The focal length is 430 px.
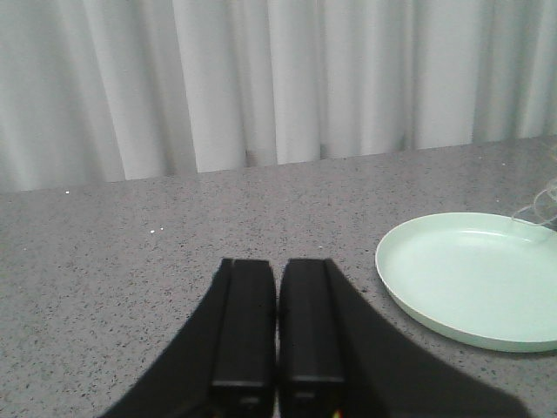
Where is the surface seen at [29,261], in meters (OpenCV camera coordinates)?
(-0.279, 0.080, 0.481)

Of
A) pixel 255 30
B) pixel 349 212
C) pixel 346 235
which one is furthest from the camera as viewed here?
pixel 255 30

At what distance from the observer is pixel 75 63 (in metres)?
0.646

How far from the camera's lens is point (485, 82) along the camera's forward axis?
693 millimetres

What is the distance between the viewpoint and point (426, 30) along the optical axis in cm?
65.2

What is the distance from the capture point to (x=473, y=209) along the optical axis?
500 millimetres

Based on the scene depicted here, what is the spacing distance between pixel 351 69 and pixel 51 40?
1.454 ft

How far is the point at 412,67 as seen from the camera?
689mm

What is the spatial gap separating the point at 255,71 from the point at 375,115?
201 millimetres

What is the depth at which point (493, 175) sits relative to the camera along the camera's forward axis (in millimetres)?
581

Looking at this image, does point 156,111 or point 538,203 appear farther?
point 156,111

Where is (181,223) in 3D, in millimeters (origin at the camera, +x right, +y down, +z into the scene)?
(-122, 42, 532)

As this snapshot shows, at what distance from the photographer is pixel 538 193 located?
0.519 m

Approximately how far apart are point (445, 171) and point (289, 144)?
23.5 centimetres

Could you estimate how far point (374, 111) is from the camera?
0.673m

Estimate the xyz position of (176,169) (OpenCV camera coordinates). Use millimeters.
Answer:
(-176, -35, 728)

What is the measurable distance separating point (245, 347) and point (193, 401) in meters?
0.017

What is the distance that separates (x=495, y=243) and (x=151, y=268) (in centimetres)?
34.9

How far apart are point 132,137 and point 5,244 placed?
0.751ft

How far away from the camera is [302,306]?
95 millimetres

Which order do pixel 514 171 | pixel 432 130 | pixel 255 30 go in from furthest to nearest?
pixel 432 130 → pixel 255 30 → pixel 514 171

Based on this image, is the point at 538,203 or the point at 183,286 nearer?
the point at 183,286

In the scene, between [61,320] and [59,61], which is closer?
[61,320]
